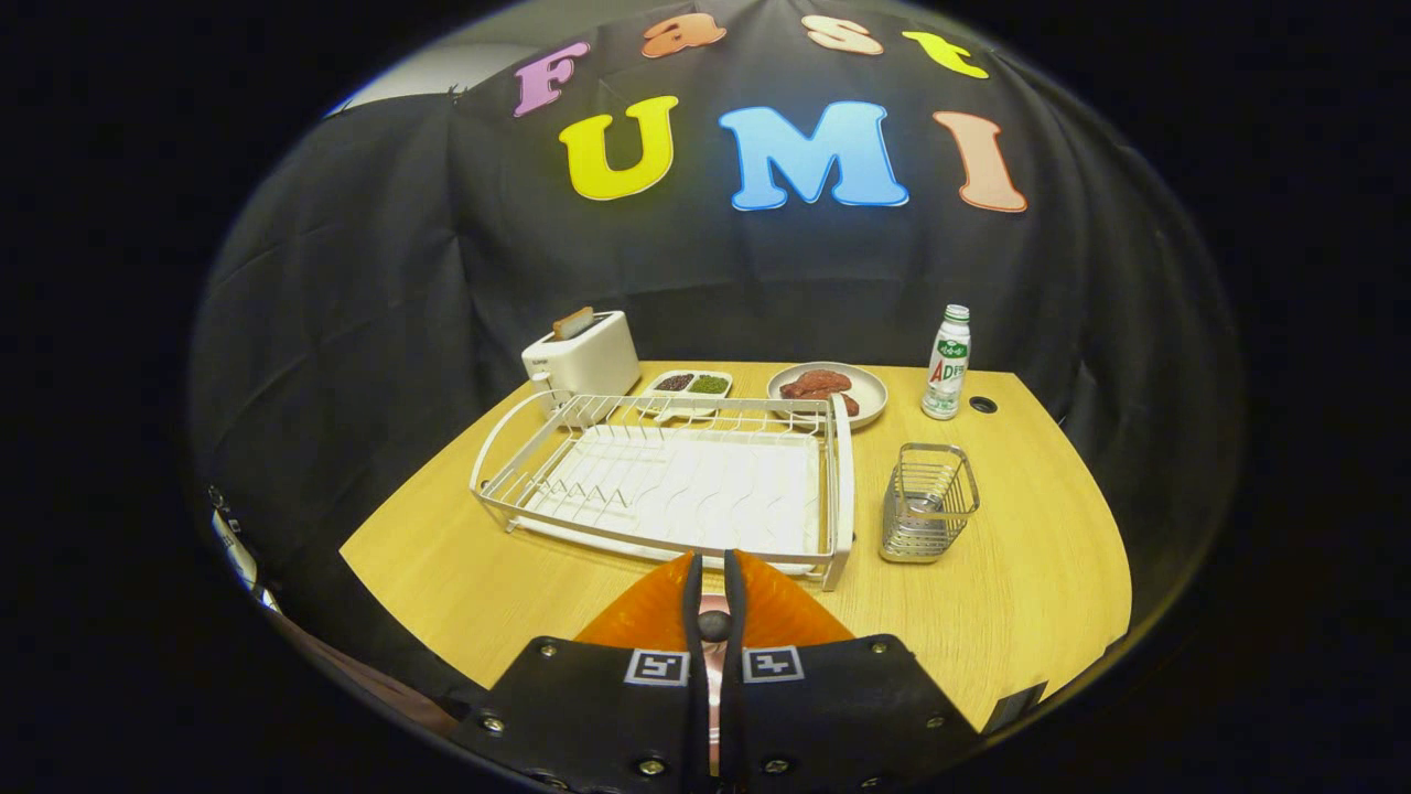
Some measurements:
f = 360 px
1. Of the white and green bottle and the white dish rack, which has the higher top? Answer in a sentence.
The white and green bottle is taller.
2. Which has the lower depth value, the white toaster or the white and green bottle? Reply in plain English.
The white and green bottle, by the look of it.
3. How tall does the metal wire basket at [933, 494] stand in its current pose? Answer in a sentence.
It stands 82 millimeters high.
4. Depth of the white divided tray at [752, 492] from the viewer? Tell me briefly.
405 millimeters from the camera.
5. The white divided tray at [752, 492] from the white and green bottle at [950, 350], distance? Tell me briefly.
Best guess: 356 millimeters.
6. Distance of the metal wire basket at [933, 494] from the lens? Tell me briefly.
Somewhere near 328 millimeters.
